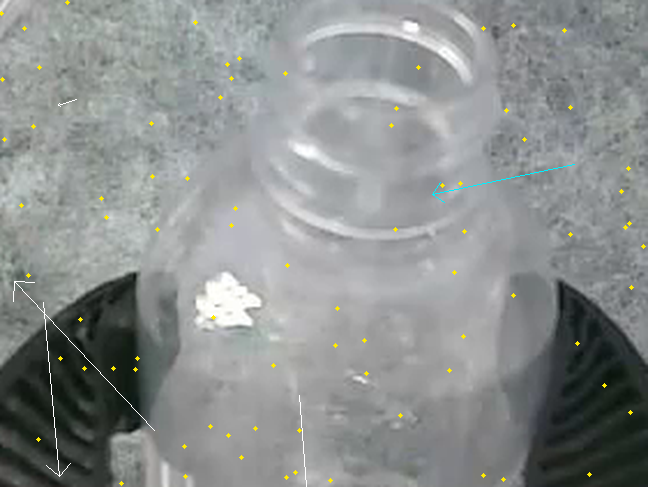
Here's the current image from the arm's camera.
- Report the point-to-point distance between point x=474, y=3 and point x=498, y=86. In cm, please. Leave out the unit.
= 1.6
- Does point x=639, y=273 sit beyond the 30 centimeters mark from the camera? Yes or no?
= no
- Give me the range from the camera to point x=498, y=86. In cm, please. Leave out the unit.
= 19.3
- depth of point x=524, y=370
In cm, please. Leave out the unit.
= 11.9
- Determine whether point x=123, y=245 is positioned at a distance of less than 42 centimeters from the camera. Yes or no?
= yes
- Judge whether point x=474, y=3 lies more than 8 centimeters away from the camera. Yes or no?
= yes
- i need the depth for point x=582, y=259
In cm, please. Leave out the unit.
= 19.9
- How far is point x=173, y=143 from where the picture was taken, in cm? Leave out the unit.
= 20.1
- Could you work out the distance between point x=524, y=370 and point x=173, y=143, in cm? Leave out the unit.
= 10.2
